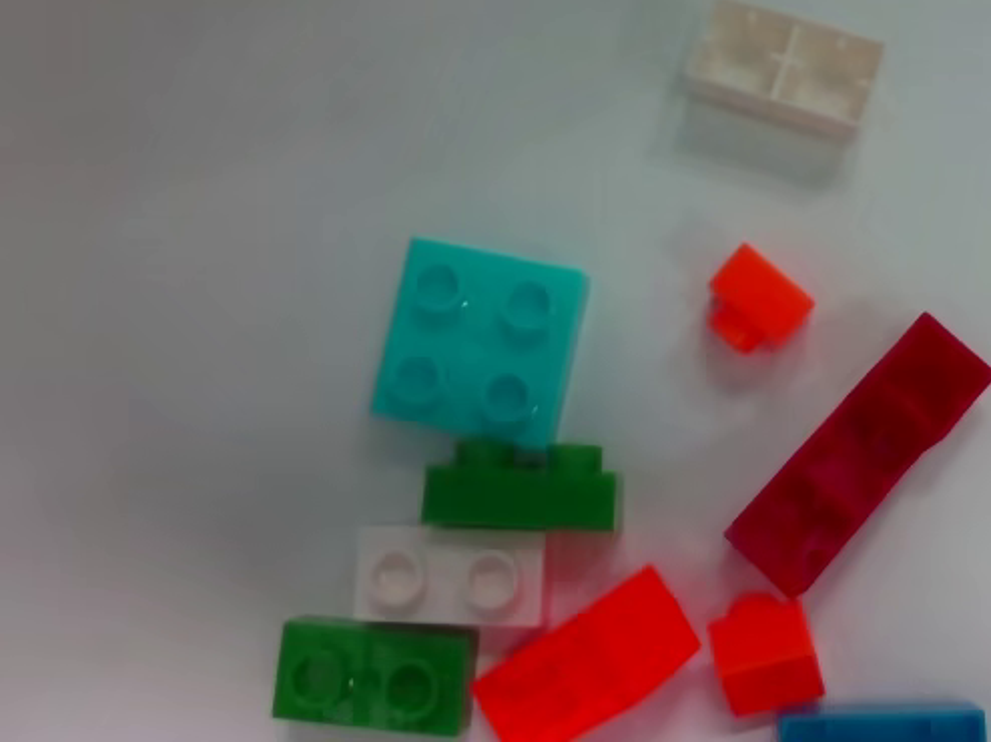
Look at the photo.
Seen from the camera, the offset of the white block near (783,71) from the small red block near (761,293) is 0.2 inches right, 1.5 inches up and 0.3 inches forward.
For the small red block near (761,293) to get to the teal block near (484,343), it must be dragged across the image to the left.
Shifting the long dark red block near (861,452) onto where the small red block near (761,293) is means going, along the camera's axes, 0.6 inches left, 1.0 inches up and 0.0 inches forward.
